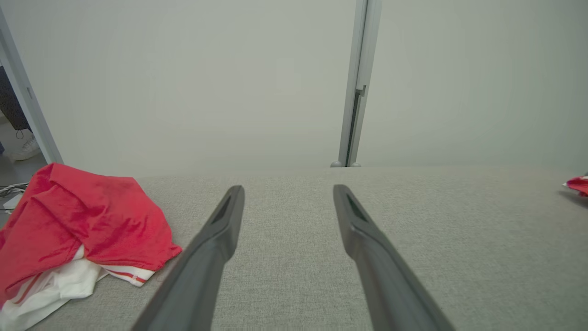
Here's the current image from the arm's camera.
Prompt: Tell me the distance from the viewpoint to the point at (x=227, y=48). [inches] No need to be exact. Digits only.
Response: 25

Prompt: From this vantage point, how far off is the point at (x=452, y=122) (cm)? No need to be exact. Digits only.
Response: 76

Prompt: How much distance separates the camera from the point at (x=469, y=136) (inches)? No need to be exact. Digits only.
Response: 31

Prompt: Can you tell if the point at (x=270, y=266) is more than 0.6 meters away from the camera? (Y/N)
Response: N

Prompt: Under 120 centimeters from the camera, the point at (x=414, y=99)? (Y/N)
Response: Y

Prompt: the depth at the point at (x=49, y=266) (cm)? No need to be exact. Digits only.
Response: 20

